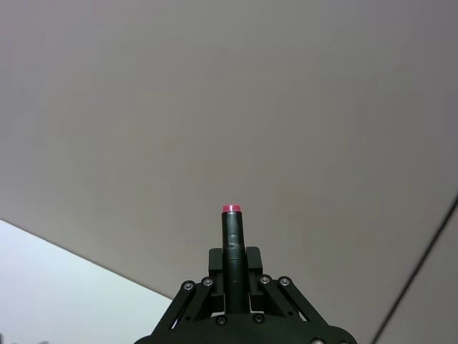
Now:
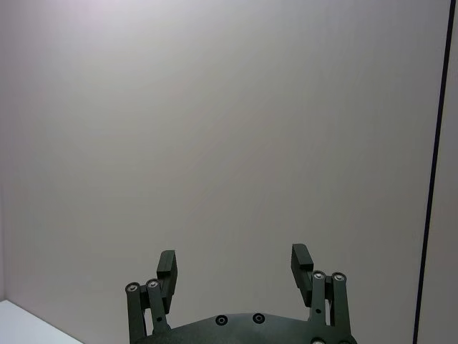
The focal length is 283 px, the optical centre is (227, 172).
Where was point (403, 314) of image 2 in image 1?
[450, 183]
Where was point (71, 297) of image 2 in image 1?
out of view
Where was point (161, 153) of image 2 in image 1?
out of view
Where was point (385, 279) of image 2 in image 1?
[442, 131]
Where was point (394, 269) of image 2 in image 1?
out of view
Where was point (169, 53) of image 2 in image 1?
out of view
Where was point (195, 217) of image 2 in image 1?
[133, 26]
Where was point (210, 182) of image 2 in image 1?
out of view
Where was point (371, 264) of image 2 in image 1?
[428, 105]
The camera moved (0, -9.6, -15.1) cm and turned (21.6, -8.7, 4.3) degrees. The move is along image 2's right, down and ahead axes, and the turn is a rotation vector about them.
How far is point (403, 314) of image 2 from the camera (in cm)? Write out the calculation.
Match in image 1: (450, 183)
Lens distortion: small
With the camera's turn undone = (450, 183) rotated by (-21.6, 8.7, -4.3) degrees = (560, 284)
Shift in x = 560 - 403 = 157 px
Pixels from centre = 560 - 227 = 333 px
Depth = (focal length · move right - pixels from centre · move ahead) / shift = (283 · 0 - 333 · (-15.1)) / 157 = (0 - (-5028.3)) / 157 = 5028.3 / 157 = 32.0 cm
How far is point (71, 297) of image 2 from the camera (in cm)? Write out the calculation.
Match in image 1: out of view, so can't triangulate
Depth ≈ 65.9 cm
